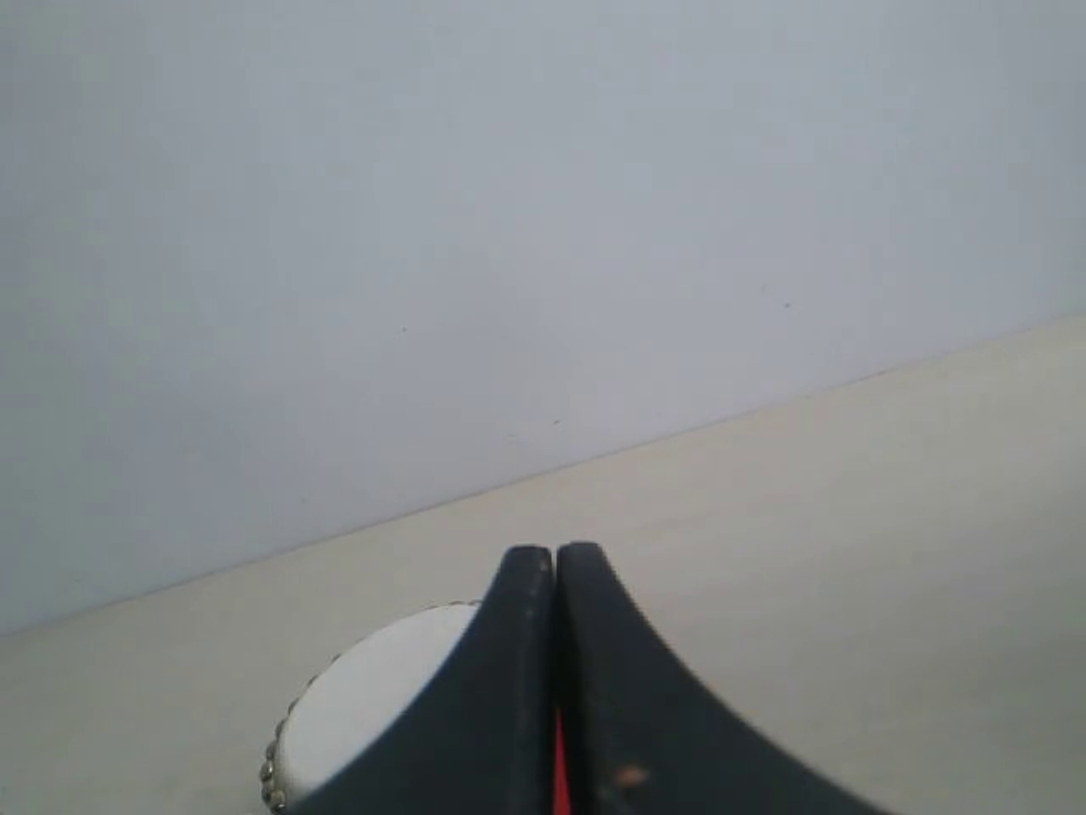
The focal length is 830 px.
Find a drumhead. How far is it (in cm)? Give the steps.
Position in the image: (367, 700)
Edges: (280, 768), (459, 604)
Apparent size = √((459 − 280)² + (768 − 604)²) = 243 px
Actual size ≈ 9.2 cm
Depth = focal length × actual size / apparent size = 830 × 9.2 / 243 = 31.4 cm
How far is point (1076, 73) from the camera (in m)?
0.58
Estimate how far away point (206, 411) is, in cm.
67.3
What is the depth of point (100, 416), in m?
0.67
